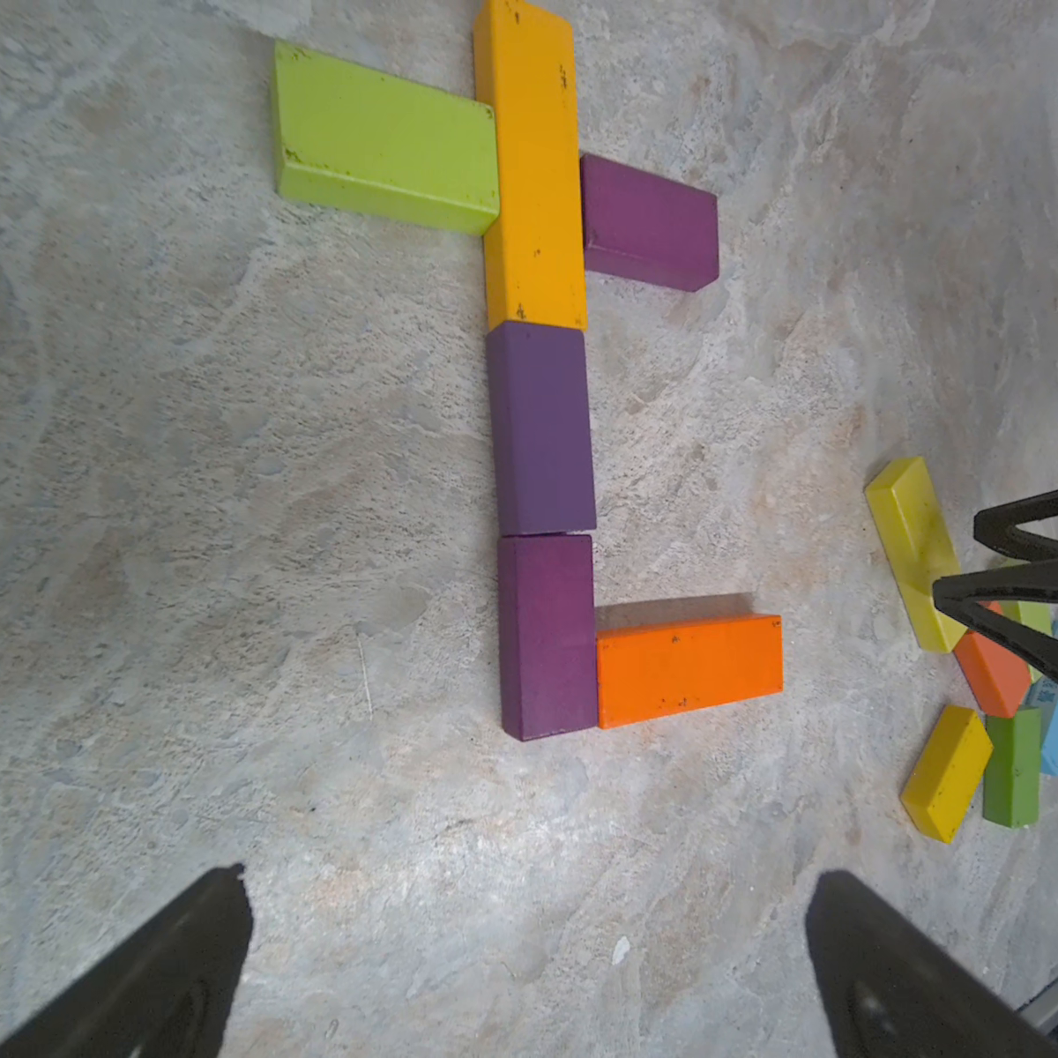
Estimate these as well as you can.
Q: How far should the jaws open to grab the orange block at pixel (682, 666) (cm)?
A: The width of the orange block at pixel (682, 666) is 2.9 centimeters.
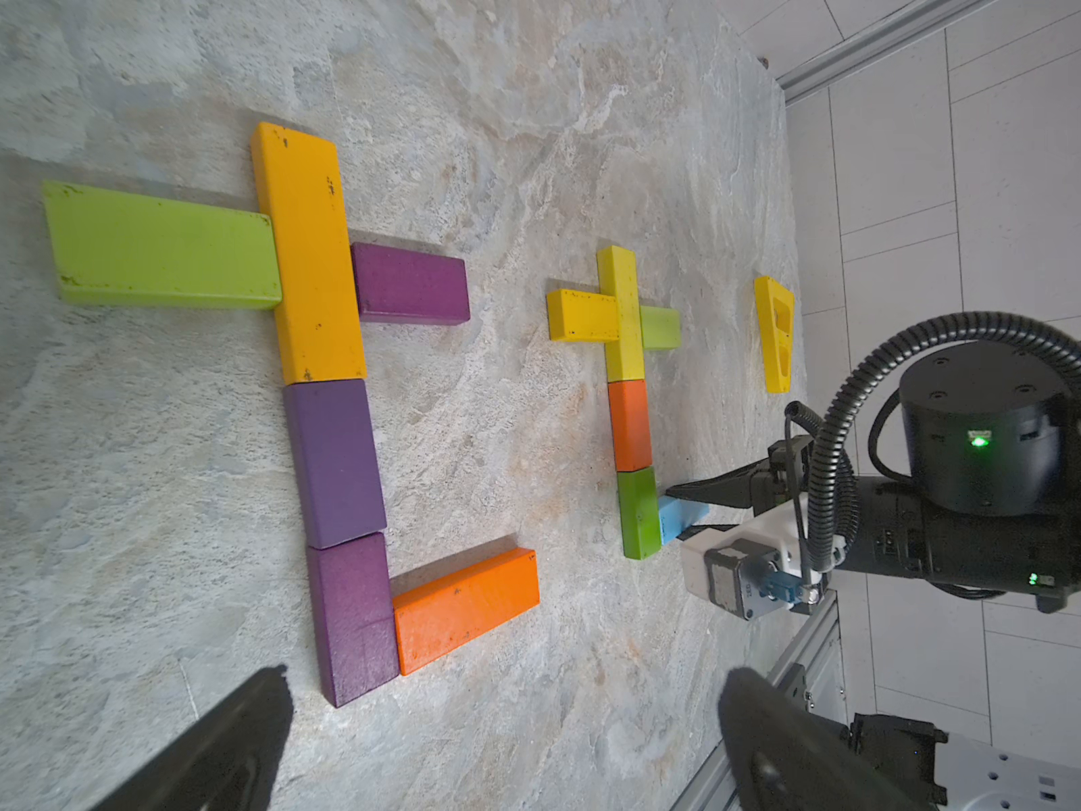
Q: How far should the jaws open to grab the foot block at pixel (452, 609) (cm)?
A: The width of the foot block at pixel (452, 609) is 3.3 centimeters.
